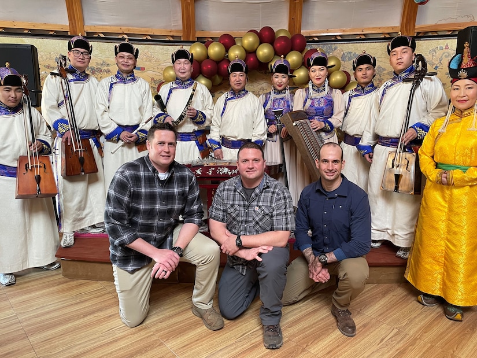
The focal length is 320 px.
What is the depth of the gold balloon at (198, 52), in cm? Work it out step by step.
Edges: (199, 42), (199, 62)
Physical size ≈ 30.9 cm
Size in the image = 62 − 42 = 20 px
Depth = focal length × physical size ÷ size in the image = 320 × 30.9 ÷ 20 = 494.4 cm
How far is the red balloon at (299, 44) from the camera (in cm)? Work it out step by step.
Edges: (300, 33), (300, 52)
Physical size ≈ 30.1 cm
Size in the image = 52 − 33 = 19 px
Depth = focal length × physical size ÷ size in the image = 320 × 30.1 ÷ 19 = 506.9 cm
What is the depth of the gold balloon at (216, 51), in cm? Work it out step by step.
Edges: (216, 41), (216, 61)
Physical size ≈ 30.8 cm
Size in the image = 61 − 41 = 20 px
Depth = focal length × physical size ÷ size in the image = 320 × 30.8 ÷ 20 = 492.8 cm
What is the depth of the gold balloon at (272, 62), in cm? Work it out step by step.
Edges: (268, 69), (281, 57)
Physical size ≈ 27.8 cm
Size in the image = √((281 − 268)² + (69 − 57)²) = 18 px
Depth = focal length × physical size ÷ size in the image = 320 × 27.8 ÷ 18 = 494.2 cm
